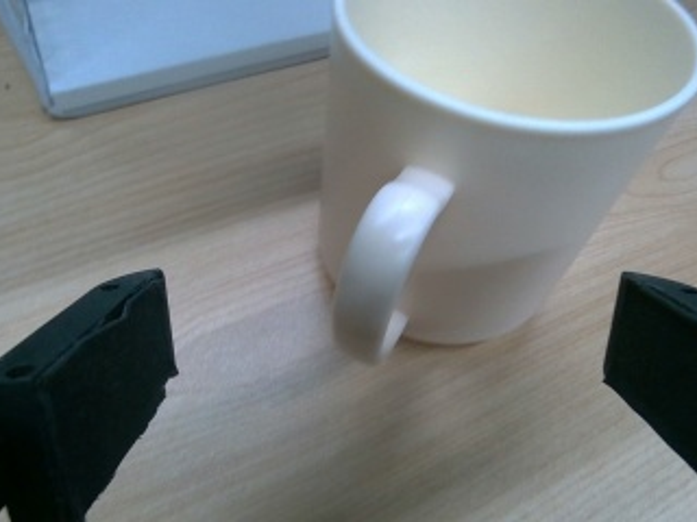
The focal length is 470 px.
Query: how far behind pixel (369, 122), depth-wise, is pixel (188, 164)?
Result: ~9.8 centimetres
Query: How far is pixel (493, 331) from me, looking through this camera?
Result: ~15.1 centimetres
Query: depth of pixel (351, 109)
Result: ~10.3 centimetres
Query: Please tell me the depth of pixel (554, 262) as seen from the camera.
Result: ~12.4 centimetres
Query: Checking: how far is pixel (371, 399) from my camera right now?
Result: ~14.7 centimetres
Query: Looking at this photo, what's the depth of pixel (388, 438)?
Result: ~14.1 centimetres
